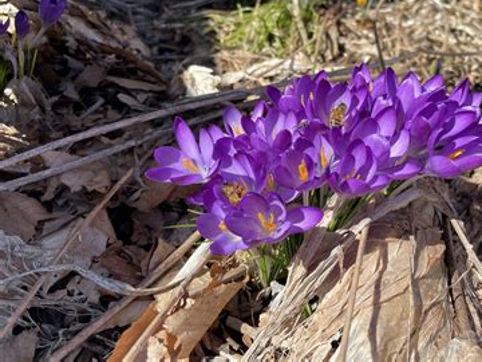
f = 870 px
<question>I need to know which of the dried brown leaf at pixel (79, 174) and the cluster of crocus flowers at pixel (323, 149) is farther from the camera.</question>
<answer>dried brown leaf</answer>
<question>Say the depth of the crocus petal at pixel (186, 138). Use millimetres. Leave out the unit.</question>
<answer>459</answer>
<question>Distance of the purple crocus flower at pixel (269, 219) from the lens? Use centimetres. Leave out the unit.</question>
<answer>42.4</answer>
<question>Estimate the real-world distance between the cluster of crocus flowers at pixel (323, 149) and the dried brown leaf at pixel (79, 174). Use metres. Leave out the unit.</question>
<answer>0.185</answer>
